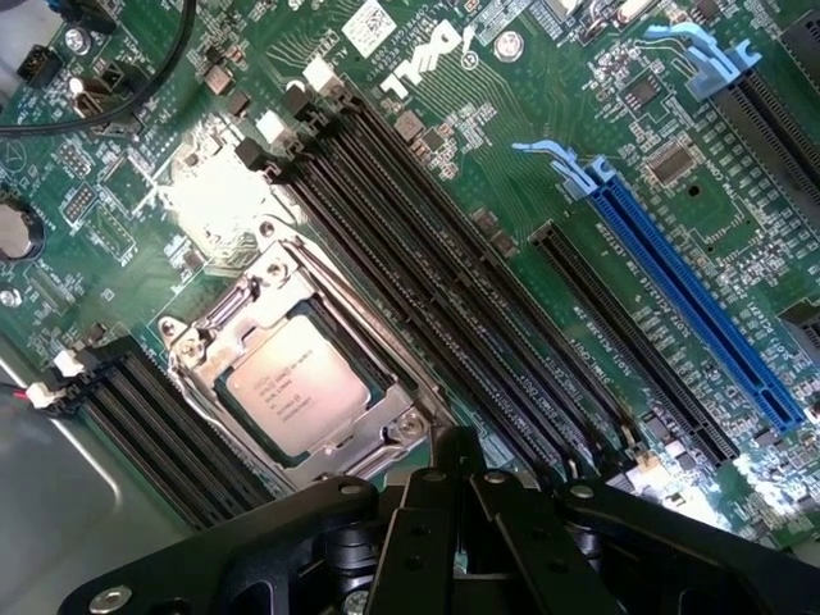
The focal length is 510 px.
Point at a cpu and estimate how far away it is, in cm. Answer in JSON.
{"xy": [292, 391], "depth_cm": 17.4}
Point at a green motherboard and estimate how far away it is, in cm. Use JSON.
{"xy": [513, 192], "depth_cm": 15.2}
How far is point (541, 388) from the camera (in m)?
0.16
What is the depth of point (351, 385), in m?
0.17
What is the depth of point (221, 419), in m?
0.19
